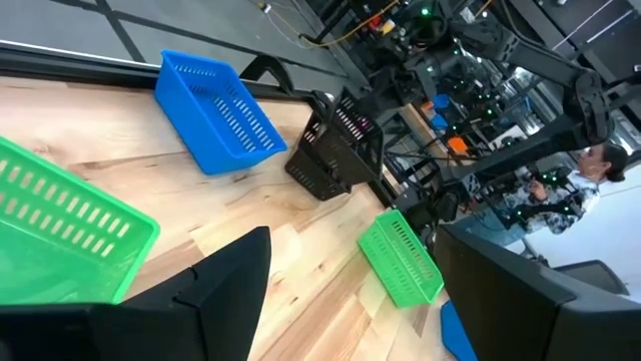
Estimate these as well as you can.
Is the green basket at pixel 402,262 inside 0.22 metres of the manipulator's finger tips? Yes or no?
No
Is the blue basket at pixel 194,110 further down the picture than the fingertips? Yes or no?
No.
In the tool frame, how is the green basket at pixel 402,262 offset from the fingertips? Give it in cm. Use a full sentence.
Using the gripper's own axes, the move from the fingertips to the green basket at pixel 402,262 is 11.0 centimetres to the right, 23.1 centimetres down and 33.6 centimetres forward.
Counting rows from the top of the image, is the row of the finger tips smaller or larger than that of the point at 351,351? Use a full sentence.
The row number is smaller for the finger tips.
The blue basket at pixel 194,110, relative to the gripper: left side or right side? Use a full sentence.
Relative to the end effector, the blue basket at pixel 194,110 falls on the left.
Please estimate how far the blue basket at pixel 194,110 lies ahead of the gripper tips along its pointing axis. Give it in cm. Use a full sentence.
In the pointing direction, the distance still to close between the jaws and the blue basket at pixel 194,110 is 26.8 centimetres.
